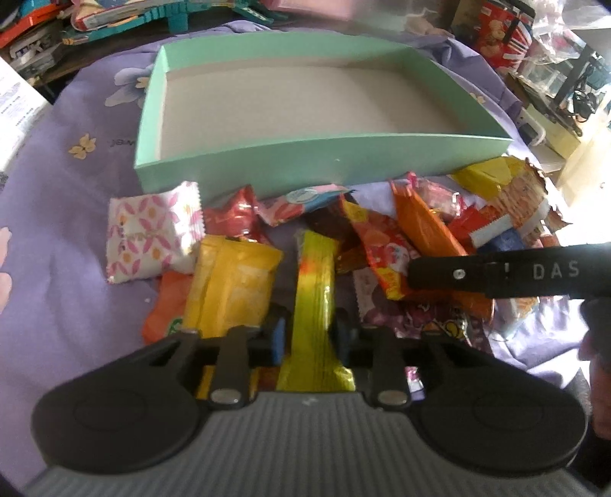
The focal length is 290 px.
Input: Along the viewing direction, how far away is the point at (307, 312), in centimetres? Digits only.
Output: 14.0
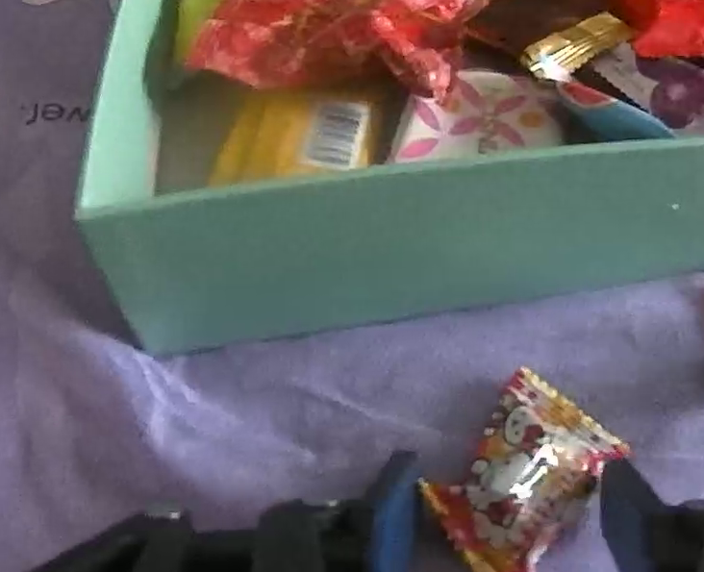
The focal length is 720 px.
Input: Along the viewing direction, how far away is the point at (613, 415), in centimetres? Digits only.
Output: 17.5
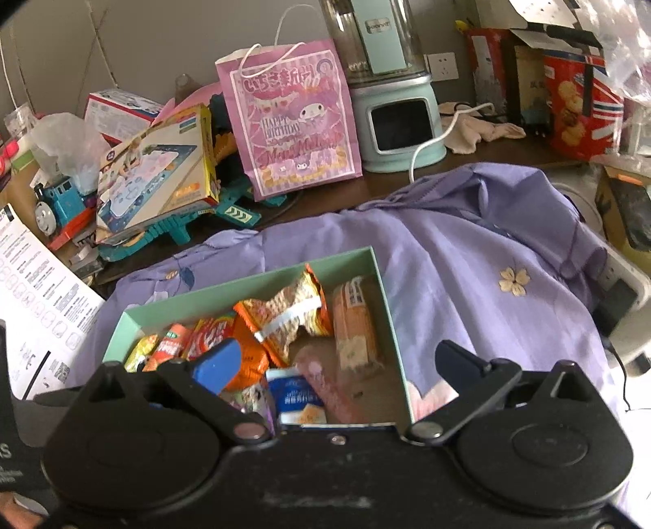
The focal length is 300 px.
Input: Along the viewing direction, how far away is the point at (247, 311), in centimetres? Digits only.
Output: 31.2
